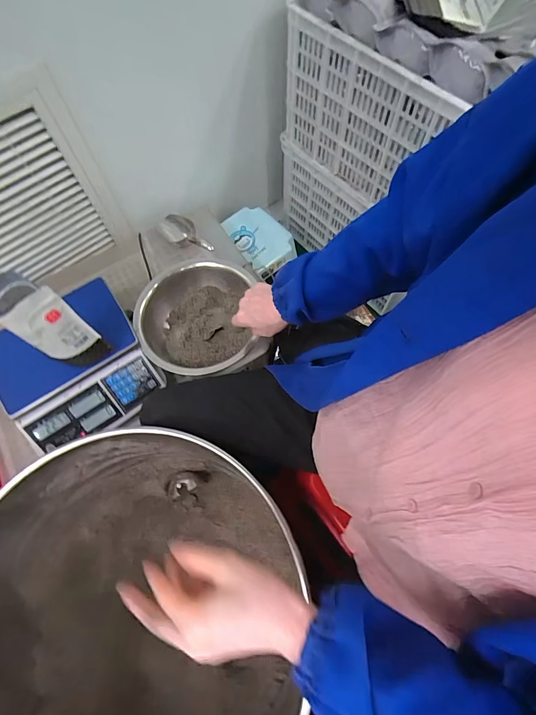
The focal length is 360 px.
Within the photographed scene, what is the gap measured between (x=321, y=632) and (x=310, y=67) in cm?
108.3

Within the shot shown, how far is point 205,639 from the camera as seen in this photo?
0.300 meters

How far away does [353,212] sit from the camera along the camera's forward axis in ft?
3.508

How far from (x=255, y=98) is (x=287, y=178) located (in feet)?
0.780

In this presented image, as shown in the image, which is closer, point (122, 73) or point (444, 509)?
point (444, 509)

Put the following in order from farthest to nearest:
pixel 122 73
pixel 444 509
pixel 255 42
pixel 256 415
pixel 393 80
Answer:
pixel 122 73 > pixel 255 42 > pixel 393 80 > pixel 256 415 > pixel 444 509

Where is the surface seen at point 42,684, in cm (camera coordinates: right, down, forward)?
(-40.4, 58.4, 65.1)

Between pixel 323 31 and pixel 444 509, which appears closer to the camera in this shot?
pixel 444 509

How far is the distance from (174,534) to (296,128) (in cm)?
111.6

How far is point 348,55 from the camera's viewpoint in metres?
0.765

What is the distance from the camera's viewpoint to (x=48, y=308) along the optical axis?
0.519 m

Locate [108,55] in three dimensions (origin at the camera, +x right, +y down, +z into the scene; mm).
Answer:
(-401, -760, 894)

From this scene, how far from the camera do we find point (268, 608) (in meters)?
0.306

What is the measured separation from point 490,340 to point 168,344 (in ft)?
2.157

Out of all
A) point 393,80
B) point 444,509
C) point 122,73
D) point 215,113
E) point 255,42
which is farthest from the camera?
point 215,113

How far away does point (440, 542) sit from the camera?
301mm

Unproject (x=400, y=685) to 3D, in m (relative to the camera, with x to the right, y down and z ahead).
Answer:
(0.096, 0.238, 0.269)

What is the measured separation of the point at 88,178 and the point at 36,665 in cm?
99.8

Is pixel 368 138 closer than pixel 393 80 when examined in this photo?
No

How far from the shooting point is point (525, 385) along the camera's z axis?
0.207 metres

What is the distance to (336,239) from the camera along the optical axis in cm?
51.4

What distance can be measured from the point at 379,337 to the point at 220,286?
59.7 centimetres

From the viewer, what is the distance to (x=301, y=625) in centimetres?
29.8
